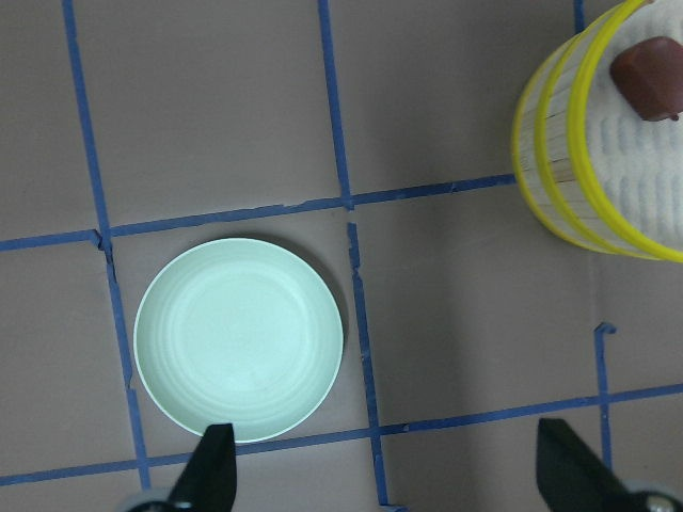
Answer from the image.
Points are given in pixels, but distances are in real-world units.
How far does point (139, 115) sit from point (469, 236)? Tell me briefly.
Close to 0.346 metres.

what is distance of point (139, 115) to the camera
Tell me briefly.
0.481 metres from the camera.

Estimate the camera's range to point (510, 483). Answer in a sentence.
I'd say 0.528 metres.

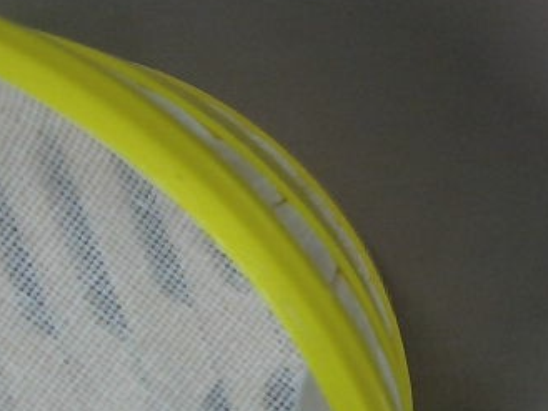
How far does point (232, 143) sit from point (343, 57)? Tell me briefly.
Close to 0.086 metres.

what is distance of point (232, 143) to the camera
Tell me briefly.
0.155 metres from the camera.

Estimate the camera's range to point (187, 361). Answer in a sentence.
I'd say 0.150 metres.

